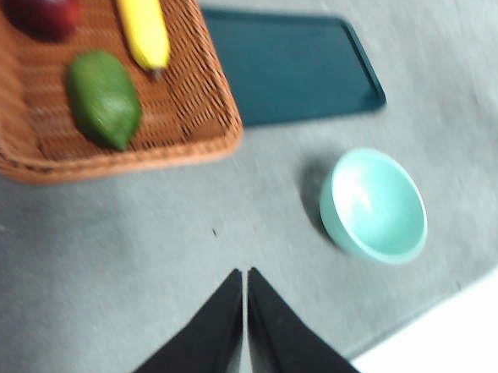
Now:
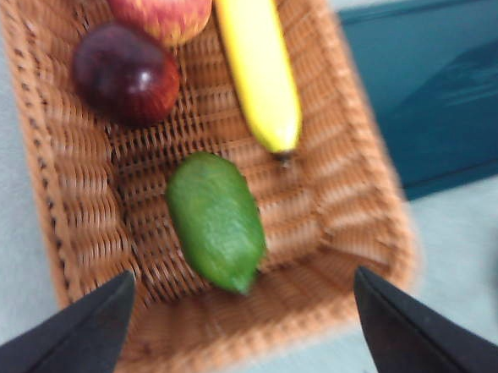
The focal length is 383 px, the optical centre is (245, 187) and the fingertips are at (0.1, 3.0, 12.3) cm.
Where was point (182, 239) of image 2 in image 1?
[77, 100]
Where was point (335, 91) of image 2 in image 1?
[193, 31]
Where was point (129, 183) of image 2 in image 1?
[32, 79]
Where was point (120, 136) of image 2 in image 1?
[28, 47]
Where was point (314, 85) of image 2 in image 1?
[180, 29]
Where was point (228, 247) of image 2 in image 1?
[112, 105]
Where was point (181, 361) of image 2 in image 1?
[69, 164]
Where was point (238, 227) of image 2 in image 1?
[120, 94]
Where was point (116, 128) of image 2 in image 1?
[25, 41]
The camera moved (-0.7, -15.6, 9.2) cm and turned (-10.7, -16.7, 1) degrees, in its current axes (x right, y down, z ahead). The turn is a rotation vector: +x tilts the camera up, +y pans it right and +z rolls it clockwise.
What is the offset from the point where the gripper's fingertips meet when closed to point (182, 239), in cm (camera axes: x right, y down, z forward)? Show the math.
Same point in image 1: (77, 100)
Lens distortion: small
Without the rotation = (77, 100) rotated by (10.7, 16.7, -1) degrees = (190, 33)
Disparity in y = 33 - 239 = -206 px
Pixels from centre = 33 - 187 = -154 px
Depth = (focal length * move down - pixels from centre * move ahead) / disparity = (383 * (-15.6) - (-154) * 9.2) / (-206) = (-5974.8 - (-1416.8)) / (-206) = -4558 / (-206) = 22.1 cm
Right of the camera = (x - centre x) * depth / focal length = (182 - 245) * 22.1 / 383 = -3.6 cm
Down from the camera = (y - centre y) * depth / focal length = (239 - 187) * 22.1 / 383 = 3.0 cm
Offset = (right, down, depth) - fingertips = (-3.6, 3.0, 22.1) - (0.1, 3.0, 12.3) = (-3.7, 0.0, 9.8) cm
Is that point where the fingertips would close? no
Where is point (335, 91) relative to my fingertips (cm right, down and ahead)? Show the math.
Same point in image 1: (193, 31)
Lens distortion: small
Without the rotation = (193, 31) rotated by (10.7, 16.7, -1) degrees = (303, -61)
Disparity in y = -61 - 91 = -152 px
Pixels from centre = -61 - 187 = -248 px
Depth = (focal length * move down - pixels from centre * move ahead) / disparity = (383 * (-15.6) - (-248) * 9.2) / (-152) = (-5974.8 - (-2281.6)) / (-152) = -3693.2 / (-152) = 24.3 cm
Right of the camera = (x - centre x) * depth / focal length = (335 - 245) * 24.3 / 383 = 5.7 cm
Down from the camera = (y - centre y) * depth / focal length = (91 - 187) * 24.3 / 383 = -6.1 cm
Offset = (right, down, depth) - fingertips = (5.7, -6.1, 24.3) - (0.1, 3.0, 12.3) = (5.6, -9.1, 12.0) cm
Is that point where the fingertips would close? no
